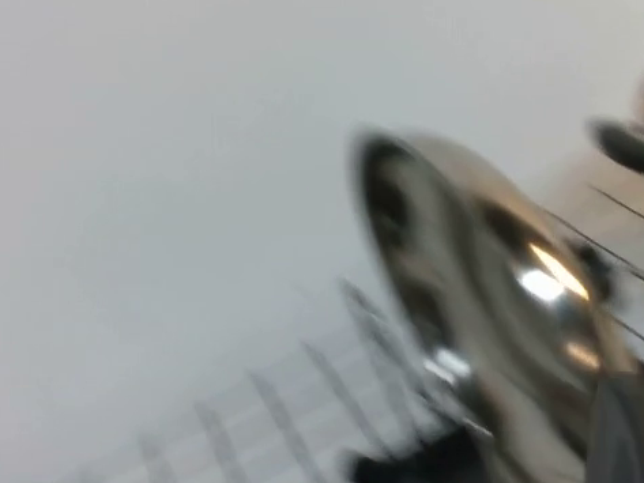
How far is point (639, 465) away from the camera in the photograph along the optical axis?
8.5 cm

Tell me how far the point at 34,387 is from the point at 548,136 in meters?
0.469

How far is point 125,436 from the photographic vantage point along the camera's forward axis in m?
0.653

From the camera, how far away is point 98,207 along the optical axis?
0.582 meters

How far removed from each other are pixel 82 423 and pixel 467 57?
41.8 cm

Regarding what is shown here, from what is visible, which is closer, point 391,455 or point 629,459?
point 629,459

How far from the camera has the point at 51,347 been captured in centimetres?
61.5

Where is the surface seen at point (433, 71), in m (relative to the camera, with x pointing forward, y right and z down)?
(0.642, 0.088, -0.134)

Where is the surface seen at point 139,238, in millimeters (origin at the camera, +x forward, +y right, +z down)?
(606, -134, -2)

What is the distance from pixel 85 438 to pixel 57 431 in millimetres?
22

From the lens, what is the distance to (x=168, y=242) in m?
0.617

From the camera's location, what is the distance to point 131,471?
620 mm

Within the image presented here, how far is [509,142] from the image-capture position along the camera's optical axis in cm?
70.3

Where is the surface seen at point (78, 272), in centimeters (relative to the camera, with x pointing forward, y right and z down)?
(59.8, -17.6, 2.3)

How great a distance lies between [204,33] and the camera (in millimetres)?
557

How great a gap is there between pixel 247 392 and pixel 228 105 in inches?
8.91

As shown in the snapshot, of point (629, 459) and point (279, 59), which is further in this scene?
point (279, 59)

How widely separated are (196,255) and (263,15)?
187 mm

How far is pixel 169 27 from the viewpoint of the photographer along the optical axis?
0.544 metres

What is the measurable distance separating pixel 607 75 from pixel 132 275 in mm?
439

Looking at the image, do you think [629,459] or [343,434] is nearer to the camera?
[629,459]
